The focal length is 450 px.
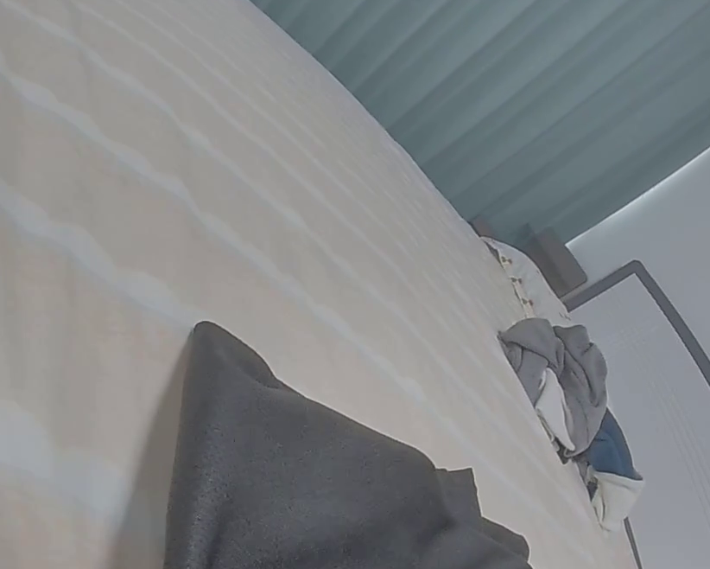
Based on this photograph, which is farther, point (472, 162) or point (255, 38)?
point (472, 162)

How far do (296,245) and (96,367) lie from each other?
18.5 centimetres

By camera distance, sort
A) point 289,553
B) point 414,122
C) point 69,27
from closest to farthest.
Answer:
point 289,553, point 69,27, point 414,122

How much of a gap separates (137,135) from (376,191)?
417 mm

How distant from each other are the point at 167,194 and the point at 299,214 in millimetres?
132

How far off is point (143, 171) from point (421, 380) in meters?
0.24

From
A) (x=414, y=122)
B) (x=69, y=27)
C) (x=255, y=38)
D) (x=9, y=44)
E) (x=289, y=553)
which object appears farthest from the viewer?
(x=414, y=122)

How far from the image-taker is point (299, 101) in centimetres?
58.8

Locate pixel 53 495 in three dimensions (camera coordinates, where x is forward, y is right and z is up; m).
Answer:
(0.082, -0.069, -0.050)

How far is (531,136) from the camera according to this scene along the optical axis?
1745mm

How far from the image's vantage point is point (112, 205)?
164 mm

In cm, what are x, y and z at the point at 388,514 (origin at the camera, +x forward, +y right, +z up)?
(18.2, 1.9, -9.6)

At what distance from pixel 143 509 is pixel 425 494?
150 millimetres

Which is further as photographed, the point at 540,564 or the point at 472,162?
the point at 472,162

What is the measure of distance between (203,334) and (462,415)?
11.07 inches

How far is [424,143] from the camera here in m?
1.72

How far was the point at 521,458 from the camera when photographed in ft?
1.60

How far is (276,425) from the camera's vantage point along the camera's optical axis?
15.1 cm

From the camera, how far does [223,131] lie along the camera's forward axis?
0.31 m

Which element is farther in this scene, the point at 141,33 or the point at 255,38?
the point at 255,38

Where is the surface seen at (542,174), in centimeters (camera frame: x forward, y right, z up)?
(186.0, 76.2, 44.2)

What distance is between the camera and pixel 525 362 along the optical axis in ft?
2.35

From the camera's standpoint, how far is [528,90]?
162.7cm
